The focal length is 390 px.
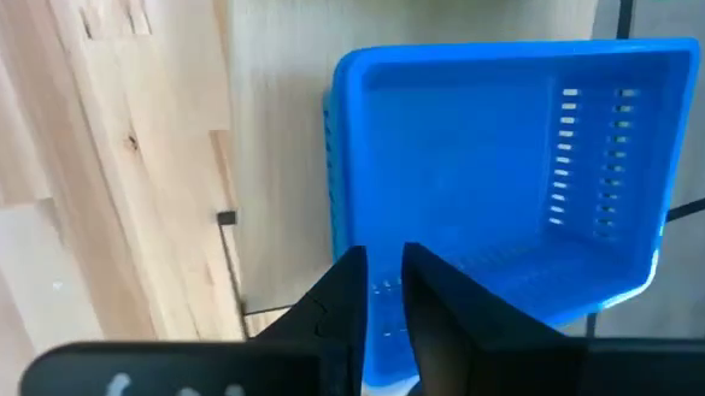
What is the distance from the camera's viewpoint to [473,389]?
2.40 inches

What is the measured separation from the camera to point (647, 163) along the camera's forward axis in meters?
0.195

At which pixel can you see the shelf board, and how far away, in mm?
(277, 119), 162 mm

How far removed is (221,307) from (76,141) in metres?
0.173

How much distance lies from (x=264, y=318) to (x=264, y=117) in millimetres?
96

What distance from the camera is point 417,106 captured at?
7.28 inches

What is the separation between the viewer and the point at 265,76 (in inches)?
6.10

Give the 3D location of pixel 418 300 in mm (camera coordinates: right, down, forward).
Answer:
(15, 23, 87)

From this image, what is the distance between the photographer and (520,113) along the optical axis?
0.211 m

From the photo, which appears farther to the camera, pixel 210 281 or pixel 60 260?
pixel 210 281

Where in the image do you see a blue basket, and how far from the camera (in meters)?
(500, 157), 0.215 meters

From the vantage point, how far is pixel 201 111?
287mm

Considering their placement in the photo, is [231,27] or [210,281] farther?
[210,281]

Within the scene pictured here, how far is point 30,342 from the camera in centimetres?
28.6

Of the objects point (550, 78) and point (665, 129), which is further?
point (550, 78)

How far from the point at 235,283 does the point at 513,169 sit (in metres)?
0.243

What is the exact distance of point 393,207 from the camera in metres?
0.195

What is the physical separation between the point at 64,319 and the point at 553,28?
1.256 feet

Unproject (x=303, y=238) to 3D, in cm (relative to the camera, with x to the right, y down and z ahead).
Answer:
(-2.3, 1.9, 18.3)
